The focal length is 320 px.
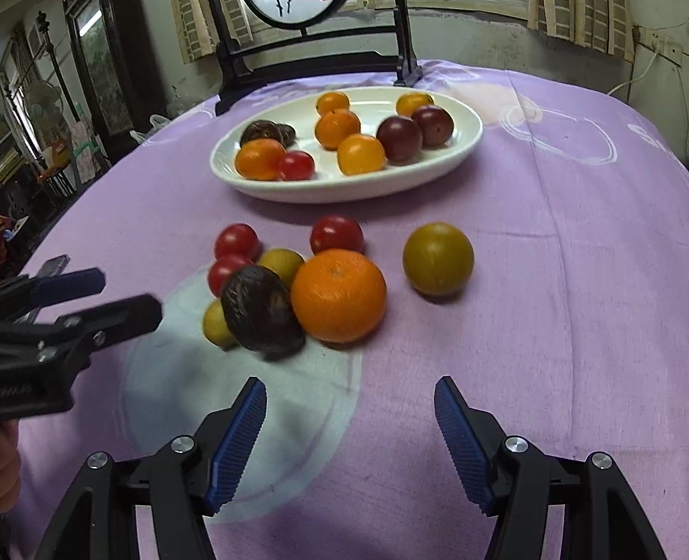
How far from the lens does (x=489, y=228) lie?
19.5 centimetres

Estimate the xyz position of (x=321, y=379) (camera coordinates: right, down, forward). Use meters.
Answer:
(-0.011, 0.047, 0.146)

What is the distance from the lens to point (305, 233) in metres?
0.219

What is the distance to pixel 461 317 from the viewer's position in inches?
6.12

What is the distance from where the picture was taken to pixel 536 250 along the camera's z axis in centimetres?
17.6

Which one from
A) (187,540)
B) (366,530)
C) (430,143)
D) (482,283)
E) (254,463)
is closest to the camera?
(187,540)

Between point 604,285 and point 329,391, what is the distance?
6.90 inches

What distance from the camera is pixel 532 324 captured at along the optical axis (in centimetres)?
14.4

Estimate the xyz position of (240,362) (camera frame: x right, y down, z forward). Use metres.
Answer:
(-0.056, 0.043, 0.158)

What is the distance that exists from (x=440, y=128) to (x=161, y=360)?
0.909 feet

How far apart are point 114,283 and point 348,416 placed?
238 millimetres

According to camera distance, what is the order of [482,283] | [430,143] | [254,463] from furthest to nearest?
[430,143] > [482,283] > [254,463]

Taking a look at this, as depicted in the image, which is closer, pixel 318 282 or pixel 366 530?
pixel 366 530

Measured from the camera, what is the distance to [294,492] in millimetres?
111

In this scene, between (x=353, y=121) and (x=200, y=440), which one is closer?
(x=200, y=440)

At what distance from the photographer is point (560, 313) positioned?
0.473 ft

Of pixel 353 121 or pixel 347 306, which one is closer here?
pixel 347 306

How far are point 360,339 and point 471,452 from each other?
90mm

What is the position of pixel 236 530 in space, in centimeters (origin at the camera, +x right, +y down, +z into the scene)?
(-4.8, 10.8, 9.9)

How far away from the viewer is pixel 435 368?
0.457 feet

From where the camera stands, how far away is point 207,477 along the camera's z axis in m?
0.061

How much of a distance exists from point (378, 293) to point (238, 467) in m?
0.093

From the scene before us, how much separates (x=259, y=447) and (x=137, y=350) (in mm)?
115
